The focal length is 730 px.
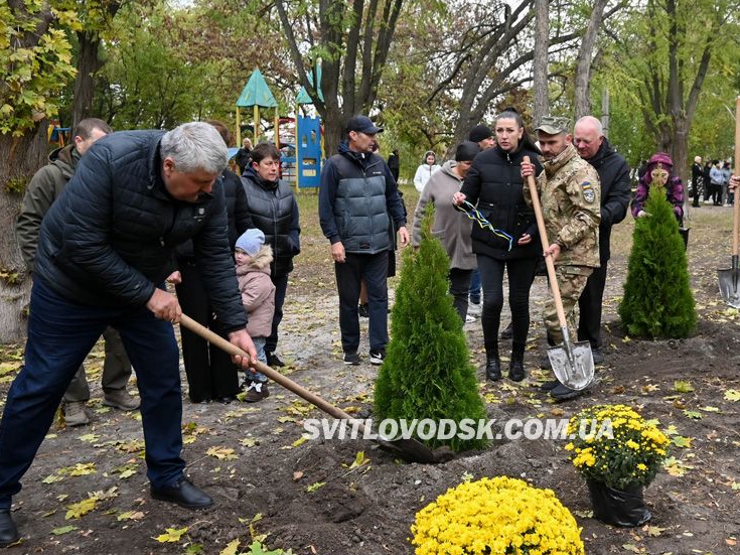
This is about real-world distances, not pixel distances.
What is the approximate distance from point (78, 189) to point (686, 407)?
408cm

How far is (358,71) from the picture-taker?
887 inches

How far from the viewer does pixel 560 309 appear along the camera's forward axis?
5387 millimetres

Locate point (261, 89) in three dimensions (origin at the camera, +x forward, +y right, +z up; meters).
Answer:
(20.61, -2.96, 5.22)

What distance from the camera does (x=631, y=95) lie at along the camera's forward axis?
22252 mm

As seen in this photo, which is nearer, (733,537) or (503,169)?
(733,537)

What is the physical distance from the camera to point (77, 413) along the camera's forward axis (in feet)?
18.0

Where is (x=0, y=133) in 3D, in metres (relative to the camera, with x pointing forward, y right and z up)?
(7.55, -3.54, 1.41)

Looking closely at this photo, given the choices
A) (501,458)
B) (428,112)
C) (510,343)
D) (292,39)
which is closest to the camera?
(501,458)

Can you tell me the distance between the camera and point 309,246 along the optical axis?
16.5 meters

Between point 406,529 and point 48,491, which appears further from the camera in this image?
point 48,491

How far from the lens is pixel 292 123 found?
35.1m

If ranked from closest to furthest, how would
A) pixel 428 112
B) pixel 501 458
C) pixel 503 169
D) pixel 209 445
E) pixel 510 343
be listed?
pixel 501 458, pixel 209 445, pixel 503 169, pixel 510 343, pixel 428 112

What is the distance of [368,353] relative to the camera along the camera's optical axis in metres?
7.09

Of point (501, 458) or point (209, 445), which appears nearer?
point (501, 458)

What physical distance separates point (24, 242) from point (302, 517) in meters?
2.64

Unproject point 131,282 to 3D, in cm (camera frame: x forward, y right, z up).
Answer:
(357, -109, -2)

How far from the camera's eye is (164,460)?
4.01 meters

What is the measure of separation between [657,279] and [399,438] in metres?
3.73

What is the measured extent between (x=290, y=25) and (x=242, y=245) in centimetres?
910

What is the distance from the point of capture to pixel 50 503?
4173 mm

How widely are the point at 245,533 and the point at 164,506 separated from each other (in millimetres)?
573

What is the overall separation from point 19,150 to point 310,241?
9798mm
